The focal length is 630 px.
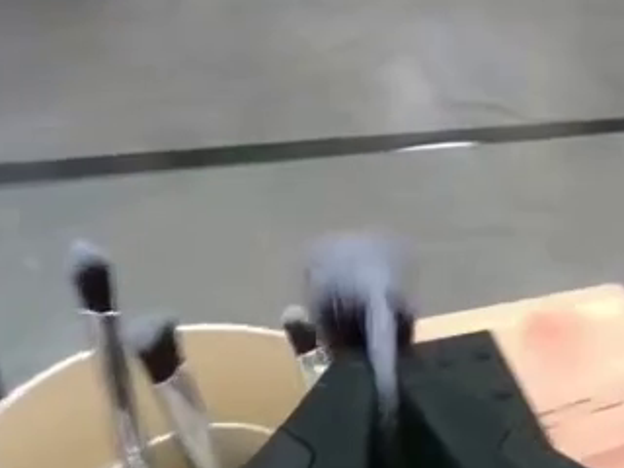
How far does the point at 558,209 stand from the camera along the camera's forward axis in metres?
1.72

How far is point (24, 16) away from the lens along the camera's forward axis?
1955mm

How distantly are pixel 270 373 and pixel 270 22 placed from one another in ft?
6.88

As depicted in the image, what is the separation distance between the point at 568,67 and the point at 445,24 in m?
0.46

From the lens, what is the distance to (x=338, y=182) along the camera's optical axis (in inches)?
65.62

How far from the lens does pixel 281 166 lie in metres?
1.68

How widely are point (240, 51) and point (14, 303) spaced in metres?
1.08

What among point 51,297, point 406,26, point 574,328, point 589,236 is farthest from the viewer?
point 406,26

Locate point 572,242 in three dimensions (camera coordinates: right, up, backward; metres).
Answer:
(0.682, -0.023, -1.643)

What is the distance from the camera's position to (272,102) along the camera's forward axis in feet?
6.07

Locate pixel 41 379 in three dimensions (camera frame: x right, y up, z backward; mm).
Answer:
(-69, -37, -163)

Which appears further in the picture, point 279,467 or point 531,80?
point 531,80

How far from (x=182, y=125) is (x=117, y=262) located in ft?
1.62

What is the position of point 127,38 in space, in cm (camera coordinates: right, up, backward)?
(-55.4, 58.9, -196.2)

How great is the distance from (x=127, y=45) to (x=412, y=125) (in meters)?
0.88

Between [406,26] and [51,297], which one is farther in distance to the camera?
[406,26]

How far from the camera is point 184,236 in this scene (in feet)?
4.81

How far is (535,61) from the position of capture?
223.7 centimetres

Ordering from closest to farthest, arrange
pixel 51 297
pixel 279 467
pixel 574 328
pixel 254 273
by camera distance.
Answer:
pixel 279 467 < pixel 574 328 < pixel 51 297 < pixel 254 273

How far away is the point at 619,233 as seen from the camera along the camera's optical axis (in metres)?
1.69

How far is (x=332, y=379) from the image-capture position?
89mm

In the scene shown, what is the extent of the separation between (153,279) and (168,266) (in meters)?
0.05

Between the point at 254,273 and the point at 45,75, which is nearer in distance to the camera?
the point at 254,273
